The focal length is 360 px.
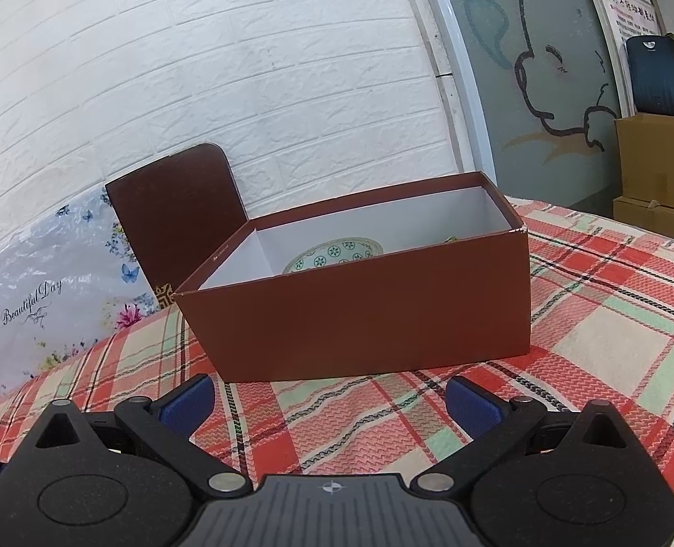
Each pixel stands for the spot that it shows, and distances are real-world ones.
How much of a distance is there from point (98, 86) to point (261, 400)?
1.835ft

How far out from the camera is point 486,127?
698 millimetres

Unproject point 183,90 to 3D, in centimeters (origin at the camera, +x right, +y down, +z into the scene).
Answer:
(-25.1, -30.7, 49.4)

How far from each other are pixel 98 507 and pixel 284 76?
640mm

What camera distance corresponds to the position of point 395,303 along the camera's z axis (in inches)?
8.98

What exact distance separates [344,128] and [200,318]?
0.470 m

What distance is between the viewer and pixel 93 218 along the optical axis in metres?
0.473

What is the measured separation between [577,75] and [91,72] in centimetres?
121.3

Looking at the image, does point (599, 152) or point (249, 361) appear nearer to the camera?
point (249, 361)

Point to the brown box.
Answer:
(369, 319)

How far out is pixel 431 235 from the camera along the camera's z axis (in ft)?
1.238

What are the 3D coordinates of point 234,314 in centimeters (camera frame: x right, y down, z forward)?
(-7.8, 3.1, 26.2)

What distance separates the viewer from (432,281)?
0.216 m

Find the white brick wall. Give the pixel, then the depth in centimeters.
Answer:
(187, 75), 48.9 centimeters

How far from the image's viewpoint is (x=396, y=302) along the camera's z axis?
0.228 meters

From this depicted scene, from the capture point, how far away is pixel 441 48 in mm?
616

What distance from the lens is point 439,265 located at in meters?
0.209

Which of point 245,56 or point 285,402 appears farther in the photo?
point 245,56

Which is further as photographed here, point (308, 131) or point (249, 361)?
point (308, 131)

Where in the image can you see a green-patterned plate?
(335, 255)
